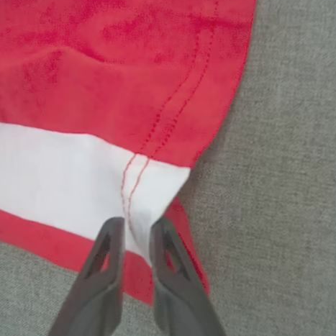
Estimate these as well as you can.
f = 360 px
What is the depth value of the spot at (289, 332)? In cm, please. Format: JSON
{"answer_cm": 11.2}
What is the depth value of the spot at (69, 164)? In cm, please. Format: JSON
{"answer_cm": 13.6}
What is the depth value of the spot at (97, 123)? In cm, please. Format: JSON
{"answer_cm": 13.4}
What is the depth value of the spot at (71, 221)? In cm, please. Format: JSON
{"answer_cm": 13.5}
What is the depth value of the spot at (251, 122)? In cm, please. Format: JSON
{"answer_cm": 12.4}
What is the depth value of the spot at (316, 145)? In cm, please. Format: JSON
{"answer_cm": 11.8}
